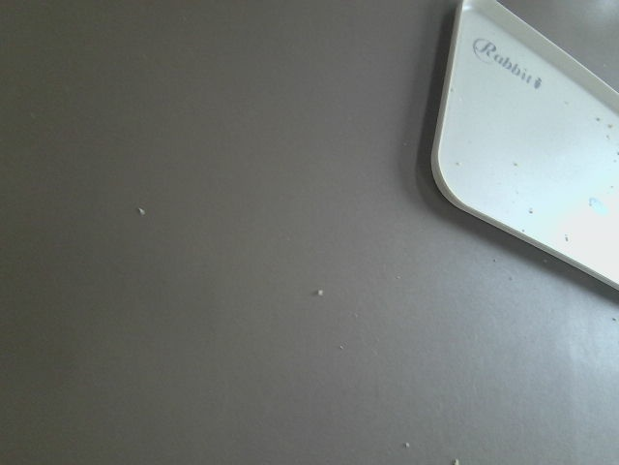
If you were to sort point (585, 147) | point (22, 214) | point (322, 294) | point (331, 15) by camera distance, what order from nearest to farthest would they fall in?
point (22, 214) → point (322, 294) → point (331, 15) → point (585, 147)

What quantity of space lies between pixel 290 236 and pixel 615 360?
0.313m

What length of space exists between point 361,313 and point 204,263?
102mm

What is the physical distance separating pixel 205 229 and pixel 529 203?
0.903 ft

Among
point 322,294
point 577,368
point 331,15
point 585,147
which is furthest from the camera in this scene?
point 585,147

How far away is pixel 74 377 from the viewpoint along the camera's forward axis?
204mm

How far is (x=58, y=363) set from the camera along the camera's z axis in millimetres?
203

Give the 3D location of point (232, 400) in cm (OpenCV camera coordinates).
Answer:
(-4.0, 8.6, 23.3)

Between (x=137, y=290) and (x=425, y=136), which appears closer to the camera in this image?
(x=137, y=290)

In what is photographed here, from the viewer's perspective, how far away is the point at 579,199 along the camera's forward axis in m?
0.413

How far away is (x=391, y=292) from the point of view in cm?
29.5

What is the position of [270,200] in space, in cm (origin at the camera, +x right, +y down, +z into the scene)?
(-2.4, -2.1, 27.2)

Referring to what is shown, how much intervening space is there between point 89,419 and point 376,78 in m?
0.284

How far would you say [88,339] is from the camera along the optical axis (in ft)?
0.692

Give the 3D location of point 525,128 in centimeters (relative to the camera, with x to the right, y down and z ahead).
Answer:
(19.3, -9.6, 40.3)

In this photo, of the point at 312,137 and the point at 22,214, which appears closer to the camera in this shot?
the point at 22,214

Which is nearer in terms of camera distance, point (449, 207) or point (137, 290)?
point (137, 290)

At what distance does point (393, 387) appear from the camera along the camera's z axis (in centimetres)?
27.8

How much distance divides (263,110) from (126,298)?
141 mm

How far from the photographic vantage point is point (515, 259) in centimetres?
35.7

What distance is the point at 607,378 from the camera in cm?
37.2

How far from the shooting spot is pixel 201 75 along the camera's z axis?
0.894 ft

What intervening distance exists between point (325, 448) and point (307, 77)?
0.764 ft
